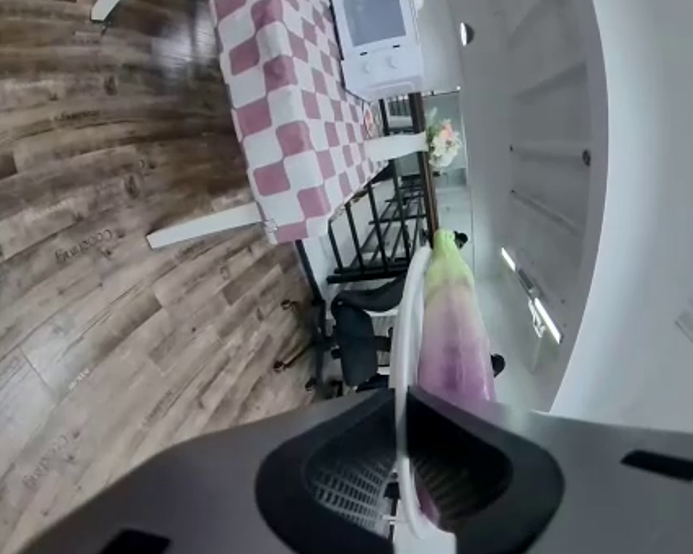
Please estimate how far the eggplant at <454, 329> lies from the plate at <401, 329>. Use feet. 0.1
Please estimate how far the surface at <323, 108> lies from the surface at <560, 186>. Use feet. 14.0
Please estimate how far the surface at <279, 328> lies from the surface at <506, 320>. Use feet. 17.8
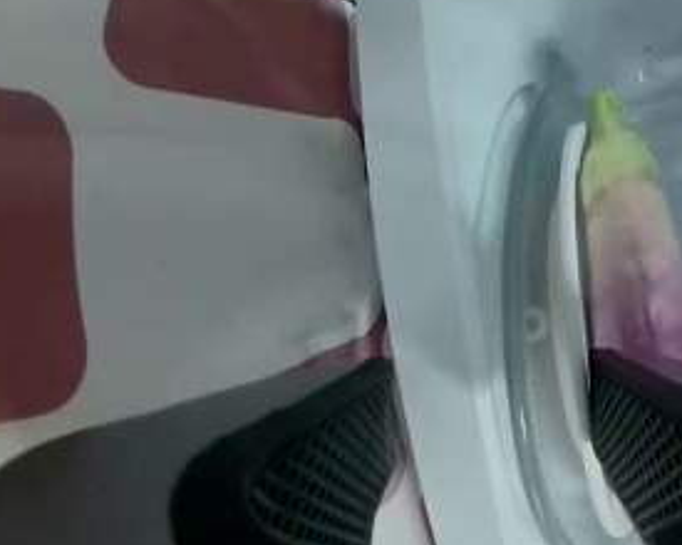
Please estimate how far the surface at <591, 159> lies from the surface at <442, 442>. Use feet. 0.3
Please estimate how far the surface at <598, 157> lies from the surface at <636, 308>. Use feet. 0.2
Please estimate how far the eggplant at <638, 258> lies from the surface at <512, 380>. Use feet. 0.2
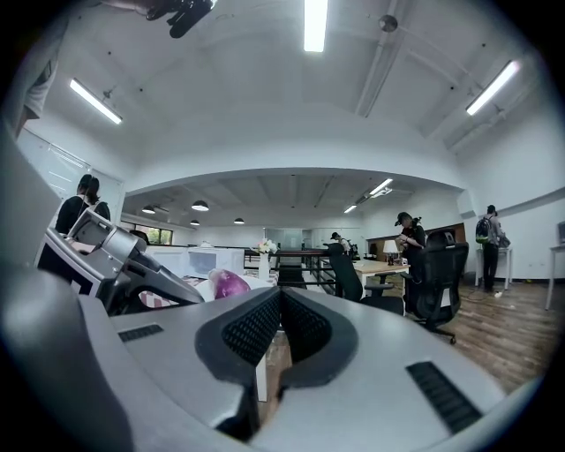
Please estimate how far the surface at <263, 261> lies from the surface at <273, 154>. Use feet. 5.1
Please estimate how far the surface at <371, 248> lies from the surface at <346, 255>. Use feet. 16.1
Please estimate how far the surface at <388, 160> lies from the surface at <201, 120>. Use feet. 11.6
